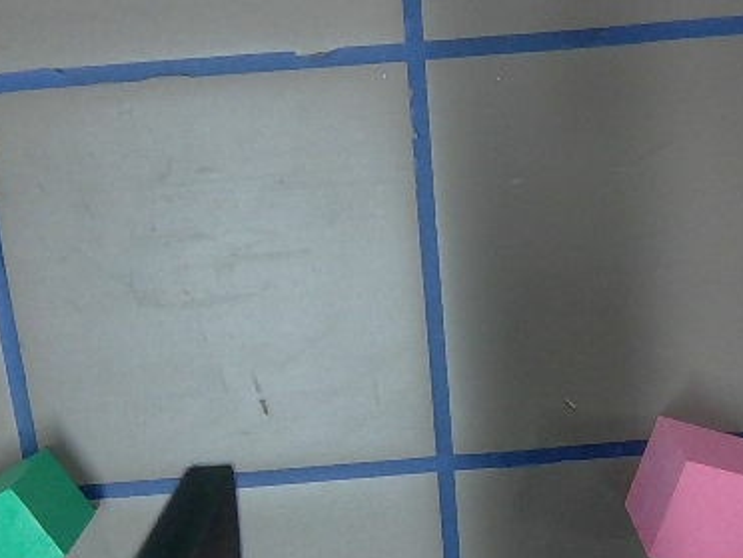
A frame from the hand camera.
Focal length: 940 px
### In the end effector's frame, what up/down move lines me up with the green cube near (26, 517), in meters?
0.168 meters down.

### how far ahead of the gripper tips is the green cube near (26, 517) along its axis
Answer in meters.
~0.302 meters.

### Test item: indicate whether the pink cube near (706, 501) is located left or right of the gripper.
Right.

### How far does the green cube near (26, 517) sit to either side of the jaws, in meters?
0.242 meters to the left.

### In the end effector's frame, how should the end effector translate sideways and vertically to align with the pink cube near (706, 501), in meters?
0.116 meters to the right, then 0.156 meters down.

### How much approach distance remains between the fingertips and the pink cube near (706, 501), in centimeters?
~30.6 centimeters.

